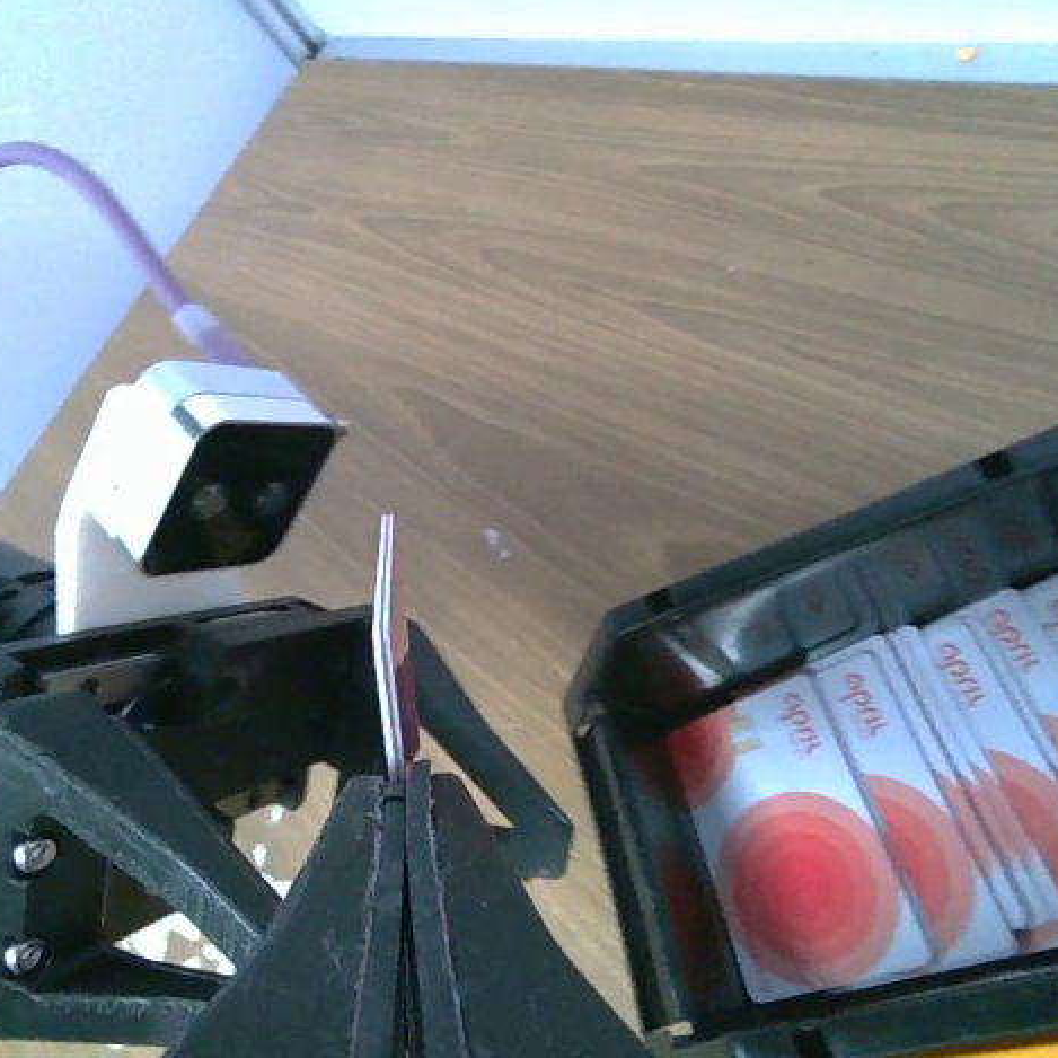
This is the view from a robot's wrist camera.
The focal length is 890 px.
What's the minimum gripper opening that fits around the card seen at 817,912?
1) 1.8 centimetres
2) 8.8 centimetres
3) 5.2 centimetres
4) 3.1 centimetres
3)
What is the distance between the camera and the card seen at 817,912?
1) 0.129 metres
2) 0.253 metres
2)
